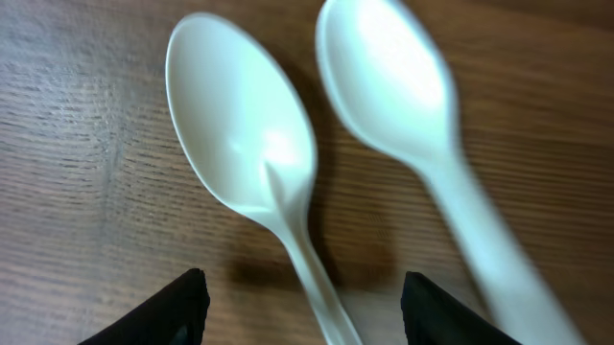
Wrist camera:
Seen from the gripper's frame, the fingertips reach the white spoon at (237, 111) by moving 1 inch left, 2 inches up and 1 inch forward.
